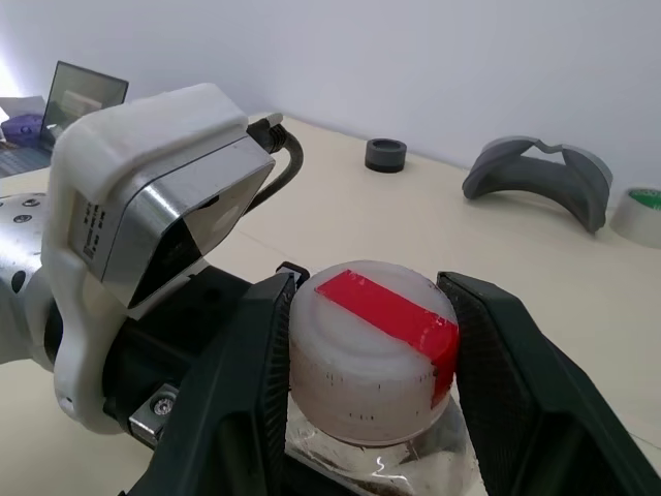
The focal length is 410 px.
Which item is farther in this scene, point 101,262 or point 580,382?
point 101,262

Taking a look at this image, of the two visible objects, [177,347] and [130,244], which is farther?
[177,347]

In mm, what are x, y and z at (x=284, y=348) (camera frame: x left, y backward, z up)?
(8, -80, -20)

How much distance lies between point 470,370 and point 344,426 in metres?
0.028

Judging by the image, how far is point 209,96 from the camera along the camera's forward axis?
0.103 m

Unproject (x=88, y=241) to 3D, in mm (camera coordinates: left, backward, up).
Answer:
(56, -96, 1)

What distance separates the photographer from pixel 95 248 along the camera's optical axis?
0.096 m

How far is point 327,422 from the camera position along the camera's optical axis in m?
0.084

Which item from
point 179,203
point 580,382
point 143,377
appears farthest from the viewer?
point 143,377

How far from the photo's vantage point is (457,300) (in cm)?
8.8

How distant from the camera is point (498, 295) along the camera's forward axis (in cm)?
8.0

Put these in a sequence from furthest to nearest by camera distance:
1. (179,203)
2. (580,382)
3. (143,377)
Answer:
(143,377)
(179,203)
(580,382)

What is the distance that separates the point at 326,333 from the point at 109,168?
0.183 feet

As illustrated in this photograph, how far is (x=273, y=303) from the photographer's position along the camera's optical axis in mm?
80

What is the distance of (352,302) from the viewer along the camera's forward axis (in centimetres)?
8.8

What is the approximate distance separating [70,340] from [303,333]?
3.17 inches

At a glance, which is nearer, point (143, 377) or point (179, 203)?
point (179, 203)

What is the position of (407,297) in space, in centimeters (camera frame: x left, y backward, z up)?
(-1.8, -8.9, -1.1)

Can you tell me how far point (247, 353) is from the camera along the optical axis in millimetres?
67

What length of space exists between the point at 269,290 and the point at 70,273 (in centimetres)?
5.5

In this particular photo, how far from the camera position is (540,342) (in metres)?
0.067

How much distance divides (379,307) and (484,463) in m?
0.034
